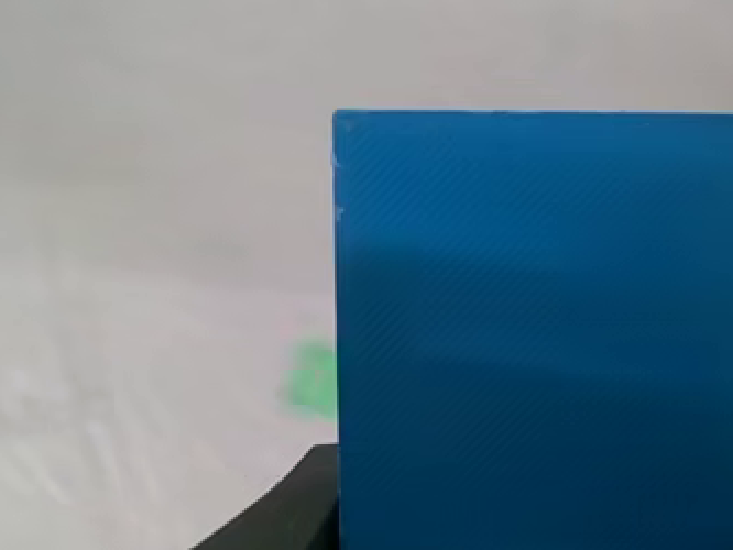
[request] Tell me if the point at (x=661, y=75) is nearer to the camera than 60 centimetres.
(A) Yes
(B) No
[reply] A
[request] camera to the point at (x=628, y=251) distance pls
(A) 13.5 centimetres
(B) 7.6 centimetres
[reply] B
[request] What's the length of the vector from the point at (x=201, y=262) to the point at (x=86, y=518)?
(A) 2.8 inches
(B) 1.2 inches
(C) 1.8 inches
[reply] A
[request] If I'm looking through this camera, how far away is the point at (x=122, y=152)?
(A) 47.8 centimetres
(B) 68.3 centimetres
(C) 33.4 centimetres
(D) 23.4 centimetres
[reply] D
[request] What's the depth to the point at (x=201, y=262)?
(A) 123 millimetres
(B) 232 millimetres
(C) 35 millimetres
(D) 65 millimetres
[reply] B
